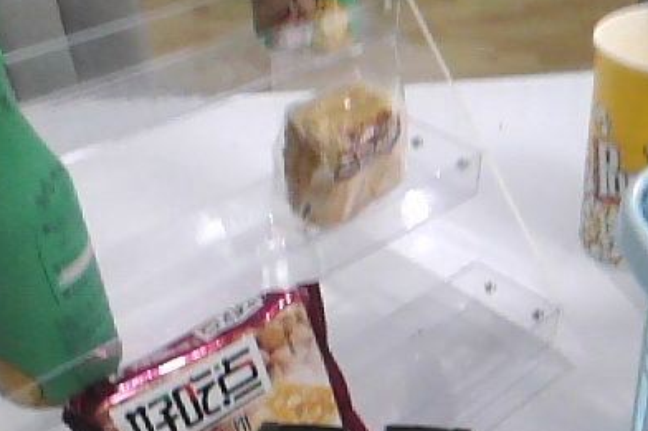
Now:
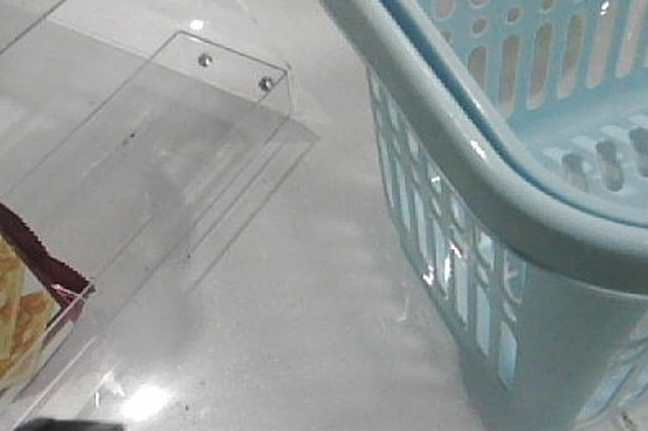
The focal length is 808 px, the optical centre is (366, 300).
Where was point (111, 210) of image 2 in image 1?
[393, 386]
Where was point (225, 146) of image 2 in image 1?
[493, 356]
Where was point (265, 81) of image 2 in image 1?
[538, 313]
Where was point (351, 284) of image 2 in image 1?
out of view
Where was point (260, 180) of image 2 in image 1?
[518, 390]
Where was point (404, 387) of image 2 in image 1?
out of view
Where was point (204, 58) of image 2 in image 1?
[489, 286]
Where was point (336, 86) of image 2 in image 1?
[594, 328]
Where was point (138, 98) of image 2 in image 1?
[428, 303]
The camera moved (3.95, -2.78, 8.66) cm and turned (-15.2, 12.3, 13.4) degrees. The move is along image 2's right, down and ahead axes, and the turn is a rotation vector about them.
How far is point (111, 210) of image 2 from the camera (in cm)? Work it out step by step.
Match in image 1: (393, 386)
Lens distortion: small
With the camera's turn undone = (393, 386) rotated by (15.2, -12.3, -13.4) degrees = (212, 183)
Disparity in x = 212 - 111 = 101 px
Pixels from centre = 212 - 366 = -154 px
Depth = (focal length * move right - pixels from centre * move ahead) / disparity = (808 * 3.95 - (-154) * 8.66) / 101 = (3191.6 - (-1333.64)) / 101 = 4525.24 / 101 = 44.8 cm
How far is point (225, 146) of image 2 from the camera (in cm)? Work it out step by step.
Match in image 1: (493, 356)
Lens distortion: small
With the camera's turn undone = (493, 356) rotated by (15.2, -12.3, -13.4) degrees = (304, 130)
Disparity in x = 304 - 225 = 79 px
Pixels from centre = 304 - 366 = -62 px
Depth = (focal length * move right - pixels from centre * move ahead) / disparity = (808 * 3.95 - (-62) * 8.66) / 79 = (3191.6 - (-536.92)) / 79 = 3728.52 / 79 = 47.2 cm
